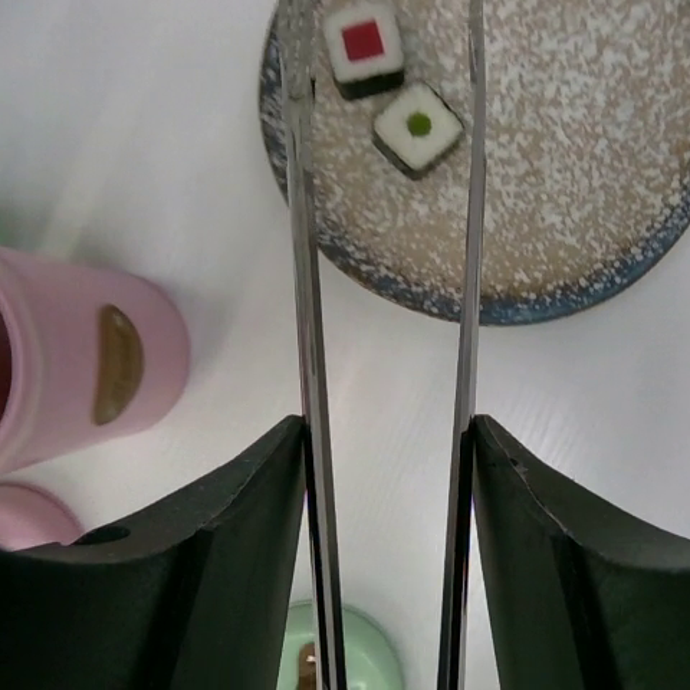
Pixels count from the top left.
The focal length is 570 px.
Q1. Would the centre of the photo get closer to the pink container near (65,358) if the pink container near (65,358) were nudged slightly leftward?
A1. no

Q2. If the picture stays fixed, which way must the frame move to put the pink container near (65,358) in the centre, left or right?
A2. left

